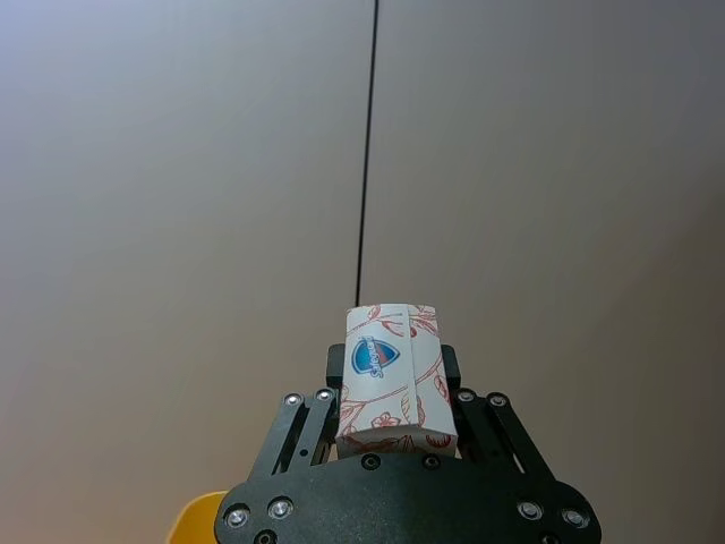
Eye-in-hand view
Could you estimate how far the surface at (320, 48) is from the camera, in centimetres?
41.6 centimetres
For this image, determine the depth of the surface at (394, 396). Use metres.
0.140 metres
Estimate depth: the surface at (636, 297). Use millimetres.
456 millimetres
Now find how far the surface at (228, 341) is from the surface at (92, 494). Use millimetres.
192 millimetres
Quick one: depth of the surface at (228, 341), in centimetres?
42.1 centimetres
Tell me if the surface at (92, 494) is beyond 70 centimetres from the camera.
no
